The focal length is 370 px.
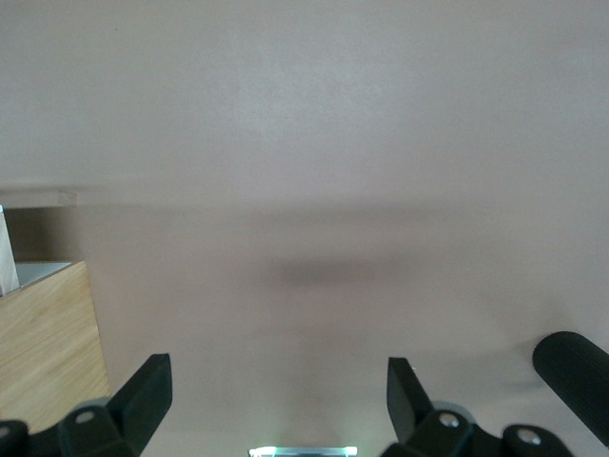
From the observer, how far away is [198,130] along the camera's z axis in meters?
0.537

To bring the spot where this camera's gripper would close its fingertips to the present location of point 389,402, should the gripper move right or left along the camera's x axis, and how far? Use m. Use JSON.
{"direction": "right", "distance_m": 0.043}

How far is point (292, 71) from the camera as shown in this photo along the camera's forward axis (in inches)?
20.20

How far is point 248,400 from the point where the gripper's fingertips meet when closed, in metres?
0.546

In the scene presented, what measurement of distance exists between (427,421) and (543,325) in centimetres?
61.3

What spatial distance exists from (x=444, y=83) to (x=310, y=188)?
23.9 centimetres

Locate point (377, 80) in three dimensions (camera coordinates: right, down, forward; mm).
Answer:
(98, -209, 513)

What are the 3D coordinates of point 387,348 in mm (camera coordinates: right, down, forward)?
(135, 199, 613)

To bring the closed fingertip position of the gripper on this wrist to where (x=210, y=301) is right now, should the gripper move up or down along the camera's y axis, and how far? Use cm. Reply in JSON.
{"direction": "down", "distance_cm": 5.7}

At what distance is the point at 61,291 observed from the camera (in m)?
0.536

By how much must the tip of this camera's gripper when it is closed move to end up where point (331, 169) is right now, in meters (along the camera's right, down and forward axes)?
(0.047, -0.148, 0.381)

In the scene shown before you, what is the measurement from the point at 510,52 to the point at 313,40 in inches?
10.64

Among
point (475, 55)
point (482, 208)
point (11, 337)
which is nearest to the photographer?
point (11, 337)

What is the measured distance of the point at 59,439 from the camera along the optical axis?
0.104 metres

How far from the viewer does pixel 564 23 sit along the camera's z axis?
0.489 meters

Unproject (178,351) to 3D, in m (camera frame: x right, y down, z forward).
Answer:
(-0.220, 0.208, 0.626)

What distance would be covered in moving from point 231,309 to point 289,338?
0.353ft

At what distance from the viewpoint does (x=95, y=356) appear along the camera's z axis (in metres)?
0.612

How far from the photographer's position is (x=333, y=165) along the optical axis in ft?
1.781

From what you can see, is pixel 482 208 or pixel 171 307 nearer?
pixel 482 208

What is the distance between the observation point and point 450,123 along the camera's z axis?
0.524 metres

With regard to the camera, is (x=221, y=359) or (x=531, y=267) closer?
(x=531, y=267)

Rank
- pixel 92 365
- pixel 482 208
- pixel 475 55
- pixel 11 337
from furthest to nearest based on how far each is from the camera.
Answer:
pixel 92 365, pixel 482 208, pixel 475 55, pixel 11 337

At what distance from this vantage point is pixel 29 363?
47.7cm

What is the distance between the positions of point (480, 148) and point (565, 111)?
0.126 metres

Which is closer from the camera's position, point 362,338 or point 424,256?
point 424,256

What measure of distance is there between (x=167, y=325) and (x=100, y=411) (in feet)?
1.767
